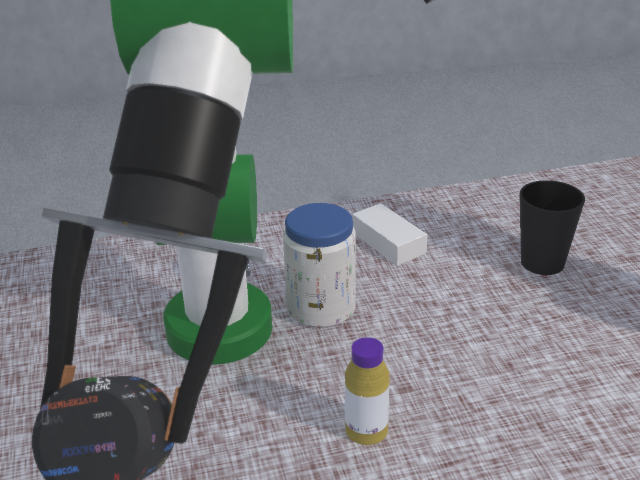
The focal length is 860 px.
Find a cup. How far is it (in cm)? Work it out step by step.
Position in the image: (548, 226)
Edges: (552, 181), (552, 274)
Apparent span = 274 − 181 = 93 px
Real span ≈ 11.7 cm
Distance from the camera = focal length × real span / apparent span = 860 × 11.7 / 93 = 108.2 cm
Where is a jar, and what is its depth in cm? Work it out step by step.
Position in the image: (102, 430)
Edges: (33, 427), (166, 427)
Apparent span = 166 − 33 = 133 px
Real span ≈ 7.2 cm
Distance from the camera = focal length × real span / apparent span = 860 × 7.2 / 133 = 46.6 cm
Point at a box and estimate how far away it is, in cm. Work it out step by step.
Position in the image: (390, 234)
Edges: (356, 212), (420, 255)
Apparent span = √((420 − 356)² + (255 − 212)²) = 77 px
Real span ≈ 10.8 cm
Distance from the camera = focal length × real span / apparent span = 860 × 10.8 / 77 = 120.6 cm
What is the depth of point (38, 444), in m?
0.455
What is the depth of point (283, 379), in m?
0.934
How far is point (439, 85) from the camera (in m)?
3.380
